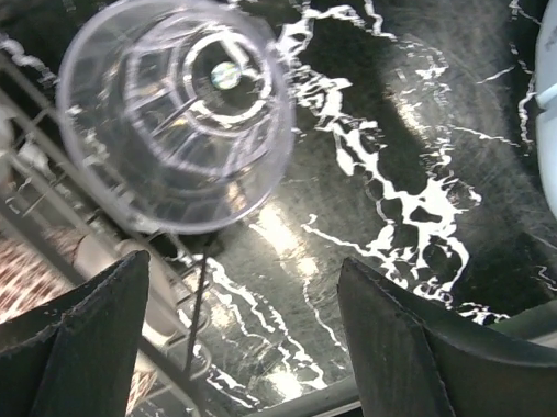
The left-right offset of the dish rack seen at (x=51, y=186) with respect to the end effector is 12.3 centimeters to the left.
The axial distance from the jaws to the dish rack seen at (x=51, y=186) is 11.0 centimeters.
